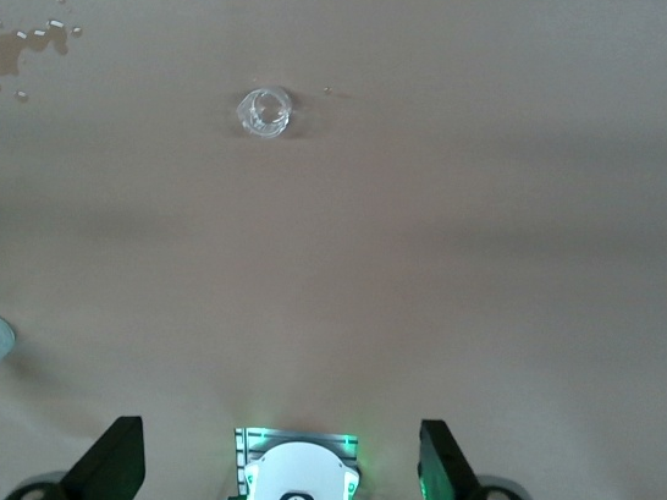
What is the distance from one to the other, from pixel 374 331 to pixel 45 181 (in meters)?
0.468

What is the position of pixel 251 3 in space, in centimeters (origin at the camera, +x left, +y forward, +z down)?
(8.5, 48.5, -25.4)

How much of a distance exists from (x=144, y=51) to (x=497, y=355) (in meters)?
0.592

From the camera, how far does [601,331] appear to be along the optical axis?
650mm

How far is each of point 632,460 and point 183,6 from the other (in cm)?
90.2

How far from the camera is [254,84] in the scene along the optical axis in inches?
20.47

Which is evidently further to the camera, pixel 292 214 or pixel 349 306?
pixel 349 306

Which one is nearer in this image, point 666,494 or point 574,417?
point 574,417

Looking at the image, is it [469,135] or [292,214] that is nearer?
[469,135]

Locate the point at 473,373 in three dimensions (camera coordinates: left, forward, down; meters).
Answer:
(-0.202, 0.687, 0.179)

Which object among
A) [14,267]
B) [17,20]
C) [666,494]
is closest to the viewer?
[17,20]

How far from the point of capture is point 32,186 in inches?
22.74

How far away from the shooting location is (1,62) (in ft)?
1.689

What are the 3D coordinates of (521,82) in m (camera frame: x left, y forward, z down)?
(-0.201, 0.514, -0.179)

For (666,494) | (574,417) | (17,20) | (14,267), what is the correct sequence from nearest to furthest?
1. (17,20)
2. (14,267)
3. (574,417)
4. (666,494)

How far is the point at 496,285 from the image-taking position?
0.623 metres

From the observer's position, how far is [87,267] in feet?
2.053

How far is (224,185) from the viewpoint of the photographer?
57.1 centimetres

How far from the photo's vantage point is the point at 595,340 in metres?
0.657

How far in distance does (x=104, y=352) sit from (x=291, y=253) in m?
0.334

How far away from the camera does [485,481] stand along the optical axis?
78.5cm

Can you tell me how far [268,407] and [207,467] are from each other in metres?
0.183

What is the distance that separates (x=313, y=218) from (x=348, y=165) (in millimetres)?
79
